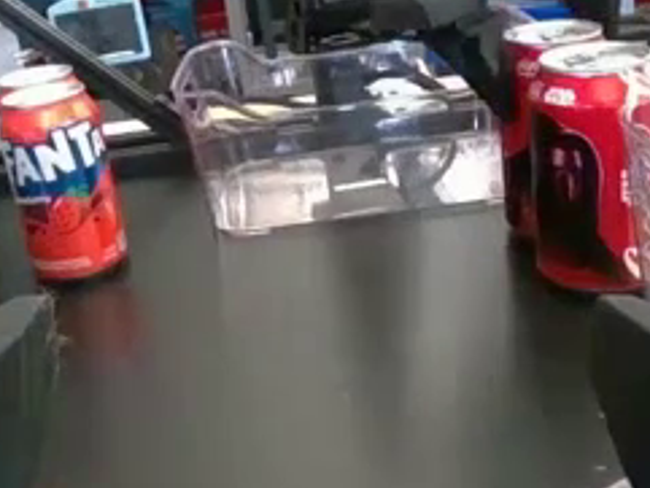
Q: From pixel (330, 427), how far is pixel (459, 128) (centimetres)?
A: 25.7 cm.
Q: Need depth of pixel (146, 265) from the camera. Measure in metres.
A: 0.580 m.
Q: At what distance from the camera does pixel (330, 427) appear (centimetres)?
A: 39.8 cm.
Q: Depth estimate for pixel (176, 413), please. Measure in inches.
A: 16.5 in.
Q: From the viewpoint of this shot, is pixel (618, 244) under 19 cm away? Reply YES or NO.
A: NO.
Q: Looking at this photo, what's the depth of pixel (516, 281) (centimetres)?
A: 50.3 cm.
